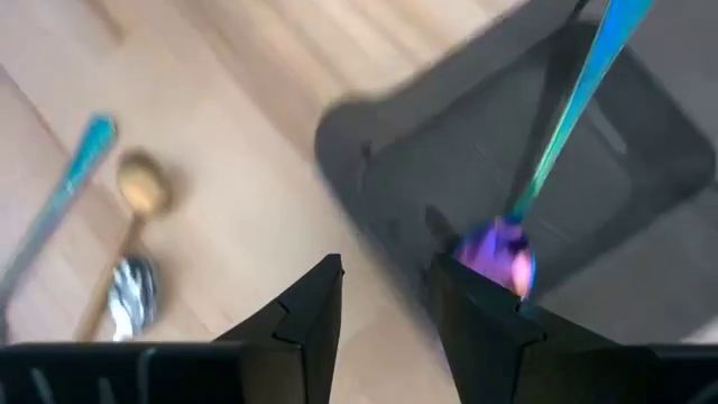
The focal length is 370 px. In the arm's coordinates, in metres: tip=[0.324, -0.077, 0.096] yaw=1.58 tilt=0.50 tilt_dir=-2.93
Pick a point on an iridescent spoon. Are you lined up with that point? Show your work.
Iridescent spoon: at (495, 251)
Where the gripper would land: (396, 259)
Gap right in the image ≈ 0.053 m
Gap up in the image ≈ 0.005 m
Image right, in the arm's axes = (cos(yaw), sin(yaw)) = (cos(1.58), sin(1.58)) = (-0.009, 1.000)
Image up, in the arm's axes = (-sin(yaw), cos(yaw)) = (-1.000, -0.009)
Move = gap right × image right + gap up × image up = 0.053 × (-0.009, 1.000) + 0.005 × (-1.000, -0.009) = (-0.005, 0.053) m
Goal = tip + move = (0.324, -0.077) + (-0.005, 0.053) = (0.319, -0.024) m
Length of the move = √((-0.005)² + 0.053²) = 0.053 m
Lined up (within 0.02 m)? 0.053 ≥ 0.02, so no
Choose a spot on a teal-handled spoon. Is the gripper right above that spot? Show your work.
Teal-handled spoon: at (101, 134)
Where the gripper would land: (396, 259)
Gap right in the image ≈ -0.190 m
Gap up in the image ≈ 0.081 m
Image right, in the arm's axes = (cos(yaw), sin(yaw)) = (cos(1.58), sin(1.58)) = (-0.009, 1.000)
Image up, in the arm's axes = (-sin(yaw), cos(yaw)) = (-1.000, -0.009)
Move = gap right × image right + gap up × image up = -0.190 × (-0.009, 1.000) + 0.081 × (-1.000, -0.009) = (-0.079, -0.191) m
Goal = tip + move = (0.324, -0.077) + (-0.079, -0.191) = (0.245, -0.268) m
Length of the move = √((-0.079)² + (-0.191)²) = 0.207 m
Lined up (within 0.02 m)? 0.207 ≥ 0.02, so no
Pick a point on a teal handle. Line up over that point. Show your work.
Teal handle: at (622, 28)
Where the gripper would land: (396, 259)
Gap right in the image ≈ 0.117 m
Gap up in the image ≈ 0.116 m
Image right, in the arm's axes = (cos(yaw), sin(yaw)) = (cos(1.58), sin(1.58)) = (-0.009, 1.000)
Image up, in the arm's axes = (-sin(yaw), cos(yaw)) = (-1.000, -0.009)
Move = gap right × image right + gap up × image up = 0.117 × (-0.009, 1.000) + 0.116 × (-1.000, -0.009) = (-0.117, 0.116) m
Goal = tip + move = (0.324, -0.077) + (-0.117, 0.116) = (0.207, 0.039) m
Length of the move = √((-0.117)² + 0.116²) = 0.165 m
Lined up already (within 0.02 m)? 0.165 ≥ 0.02, so no
